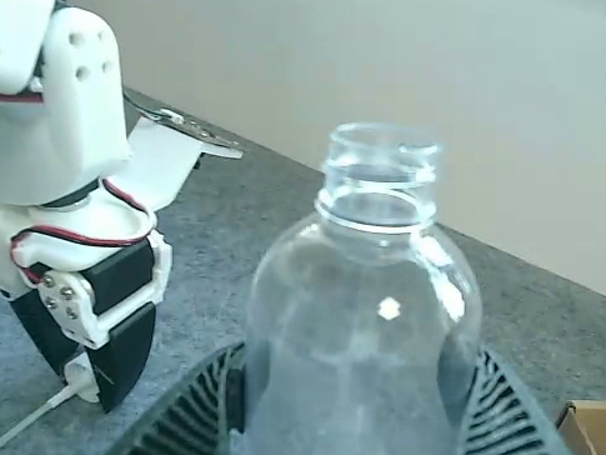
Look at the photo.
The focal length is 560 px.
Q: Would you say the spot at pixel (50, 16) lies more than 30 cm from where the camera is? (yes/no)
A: no
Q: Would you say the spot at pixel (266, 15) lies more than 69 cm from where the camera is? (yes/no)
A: no
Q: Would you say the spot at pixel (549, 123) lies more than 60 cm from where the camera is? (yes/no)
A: no
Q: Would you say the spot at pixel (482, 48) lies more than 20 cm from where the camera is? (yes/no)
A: yes
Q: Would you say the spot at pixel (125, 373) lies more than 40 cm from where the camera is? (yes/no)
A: no
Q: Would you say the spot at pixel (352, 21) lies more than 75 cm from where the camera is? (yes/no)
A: no
